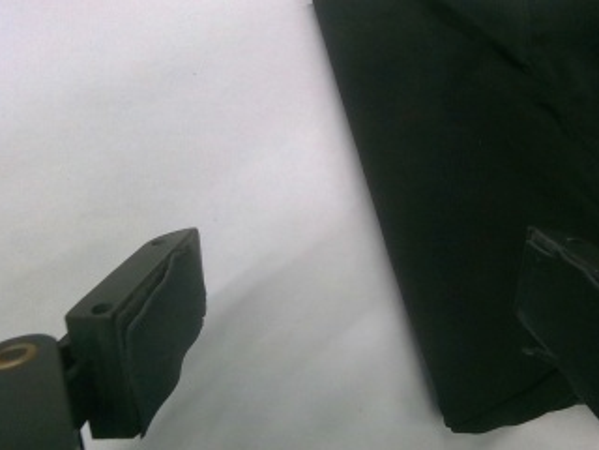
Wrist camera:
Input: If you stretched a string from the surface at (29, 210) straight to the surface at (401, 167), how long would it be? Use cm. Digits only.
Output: 12.8
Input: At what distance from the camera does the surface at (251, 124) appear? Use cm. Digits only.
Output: 15.6
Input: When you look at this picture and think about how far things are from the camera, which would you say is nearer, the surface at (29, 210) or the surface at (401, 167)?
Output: surface at (29, 210)
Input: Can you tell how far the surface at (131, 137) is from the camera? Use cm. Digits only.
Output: 14.6
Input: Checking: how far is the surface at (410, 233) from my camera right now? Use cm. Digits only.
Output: 14.3
